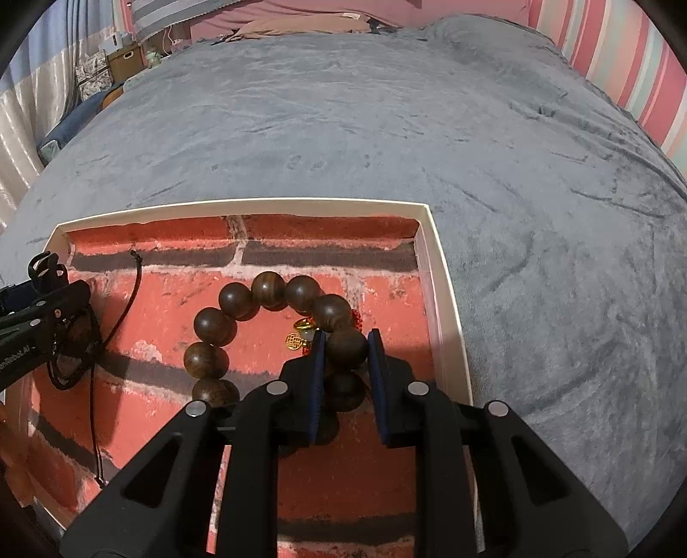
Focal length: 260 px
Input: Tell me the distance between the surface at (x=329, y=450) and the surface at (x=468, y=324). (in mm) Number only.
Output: 106
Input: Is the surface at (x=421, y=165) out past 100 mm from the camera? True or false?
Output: True
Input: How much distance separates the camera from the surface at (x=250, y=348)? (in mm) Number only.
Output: 132
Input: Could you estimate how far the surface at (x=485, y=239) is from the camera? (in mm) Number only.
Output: 182
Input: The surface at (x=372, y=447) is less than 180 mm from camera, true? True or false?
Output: True
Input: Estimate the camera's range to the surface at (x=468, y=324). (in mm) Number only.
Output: 147
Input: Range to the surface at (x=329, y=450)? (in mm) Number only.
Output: 106
